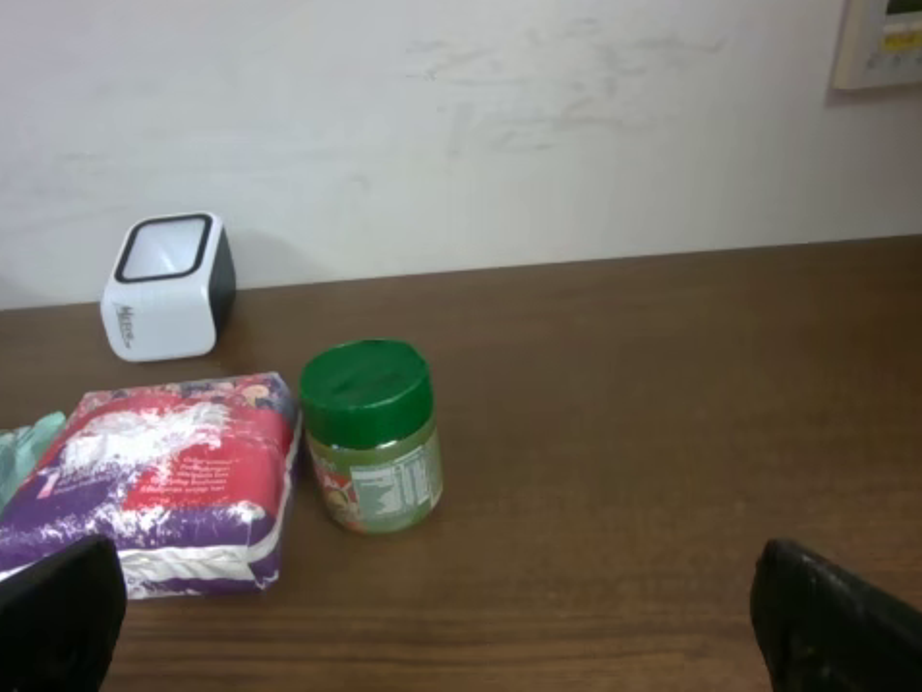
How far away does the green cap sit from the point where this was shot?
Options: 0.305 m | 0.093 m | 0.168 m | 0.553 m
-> 0.305 m
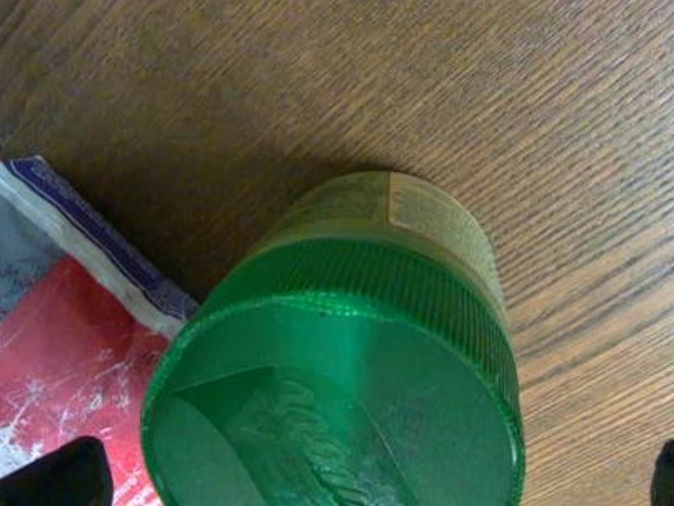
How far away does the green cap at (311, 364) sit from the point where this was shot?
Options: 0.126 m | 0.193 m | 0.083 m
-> 0.083 m
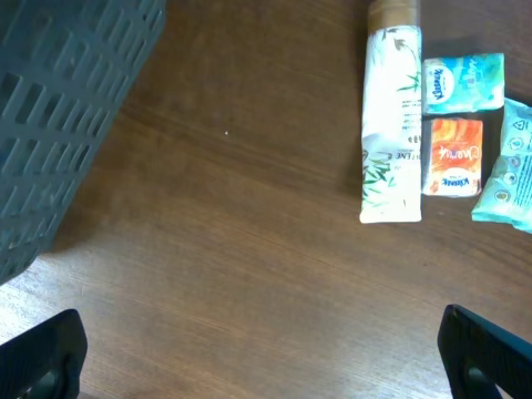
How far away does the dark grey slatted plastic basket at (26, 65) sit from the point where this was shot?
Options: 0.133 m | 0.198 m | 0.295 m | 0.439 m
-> 0.198 m
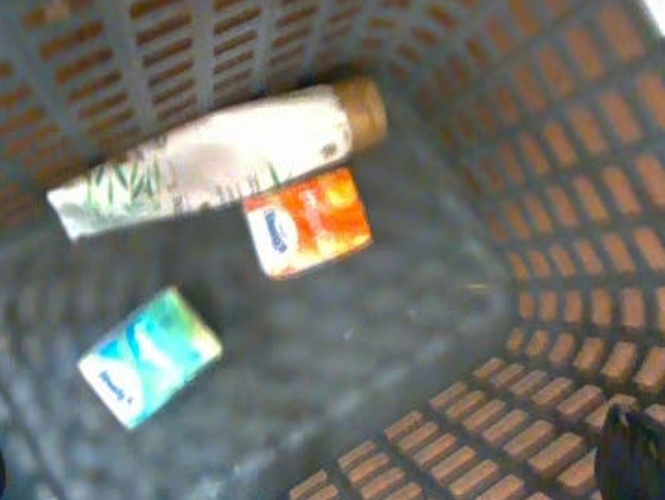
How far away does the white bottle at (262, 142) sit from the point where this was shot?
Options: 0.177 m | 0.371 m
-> 0.371 m
